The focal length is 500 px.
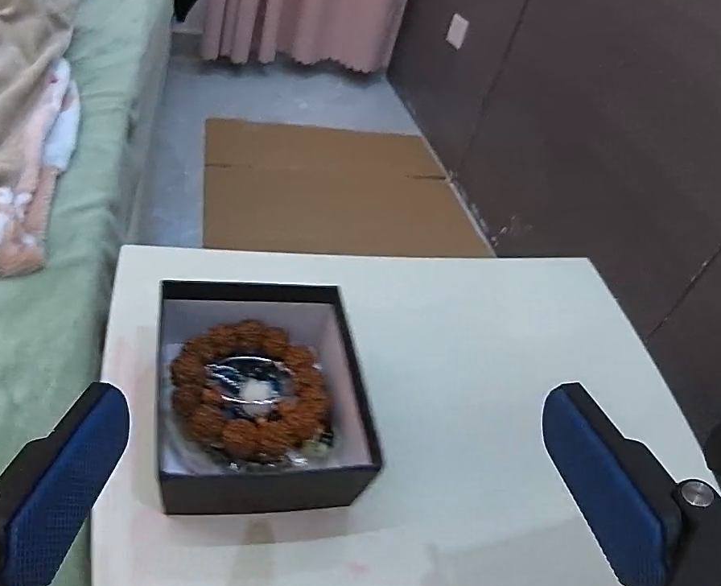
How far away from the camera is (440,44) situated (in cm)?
138.1

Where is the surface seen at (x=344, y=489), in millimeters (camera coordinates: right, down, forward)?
(-7, 98, 235)

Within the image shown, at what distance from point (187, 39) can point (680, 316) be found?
1.628 m

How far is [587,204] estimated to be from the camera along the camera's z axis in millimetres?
888

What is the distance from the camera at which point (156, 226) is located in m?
0.969

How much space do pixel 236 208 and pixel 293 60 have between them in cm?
94.1

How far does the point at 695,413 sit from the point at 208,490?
75.7 cm

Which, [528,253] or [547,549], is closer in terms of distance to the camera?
[547,549]

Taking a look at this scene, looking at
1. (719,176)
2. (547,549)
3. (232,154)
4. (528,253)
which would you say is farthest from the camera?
(232,154)

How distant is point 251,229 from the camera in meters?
1.033

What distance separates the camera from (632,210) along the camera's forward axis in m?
0.777

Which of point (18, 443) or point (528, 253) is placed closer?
point (18, 443)

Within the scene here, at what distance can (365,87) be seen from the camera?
1684 mm

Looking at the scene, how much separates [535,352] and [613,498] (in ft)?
1.011

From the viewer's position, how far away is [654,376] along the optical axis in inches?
14.95

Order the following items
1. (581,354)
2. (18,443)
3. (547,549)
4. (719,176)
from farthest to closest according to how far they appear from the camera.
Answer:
(719,176) → (581,354) → (547,549) → (18,443)

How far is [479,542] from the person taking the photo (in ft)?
0.846

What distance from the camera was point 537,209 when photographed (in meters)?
1.027

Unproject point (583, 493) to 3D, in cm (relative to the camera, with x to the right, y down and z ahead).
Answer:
(4.6, 4.2, 8.9)

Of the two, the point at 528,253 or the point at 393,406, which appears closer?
the point at 393,406

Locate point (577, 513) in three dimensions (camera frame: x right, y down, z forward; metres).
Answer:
(0.143, 0.147, 0.281)

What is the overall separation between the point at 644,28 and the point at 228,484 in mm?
927

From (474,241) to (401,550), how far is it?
102.7 centimetres
